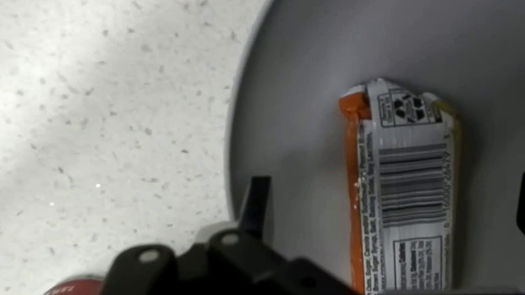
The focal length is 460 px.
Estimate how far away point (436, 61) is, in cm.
18.3
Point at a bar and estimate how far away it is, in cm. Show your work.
Pixel: (405, 170)
Edges: (349, 189), (455, 182)
Span in the image = sqrt((455 - 349)**2 + (189 - 182)**2) = 106 px
Physical span ~ 4.0 cm
Depth = focal length * physical span / span in the image = 460 * 4.0 / 106 = 17.4 cm
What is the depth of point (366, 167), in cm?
17.0
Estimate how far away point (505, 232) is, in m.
0.21
